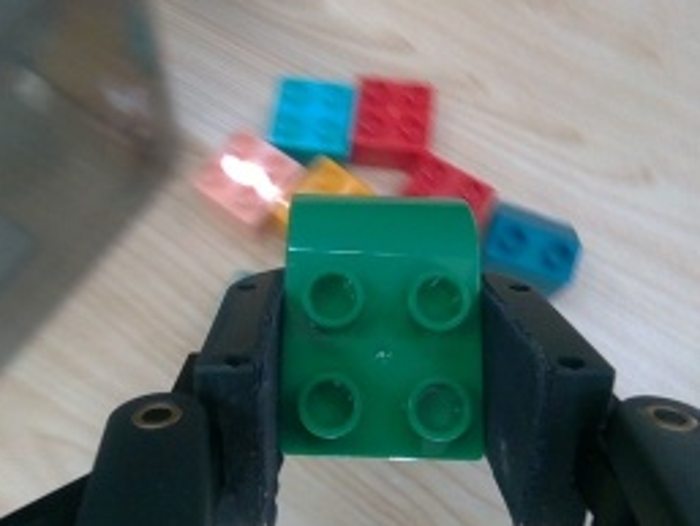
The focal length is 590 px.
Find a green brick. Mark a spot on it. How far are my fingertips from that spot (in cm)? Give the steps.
Where the fingertips would meet: pixel (364, 327), depth ~ 11.2 cm
Green brick: pixel (379, 328), depth ~ 10.3 cm
Ahead = object depth - fingertip depth = 10.3 - 11.2 = -0.9 cm
Right of the fingertips ~ 0.2 cm
Down from the fingertips ~ 0.0 cm
Total distance = sqrt(ahead**2 + right**2 + down**2) = sqrt((-0.9)**2 + 0.2**2 + 0.0**2) = 0.9 cm
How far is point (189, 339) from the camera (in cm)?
22.6
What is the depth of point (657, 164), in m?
0.250
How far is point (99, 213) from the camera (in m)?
0.243
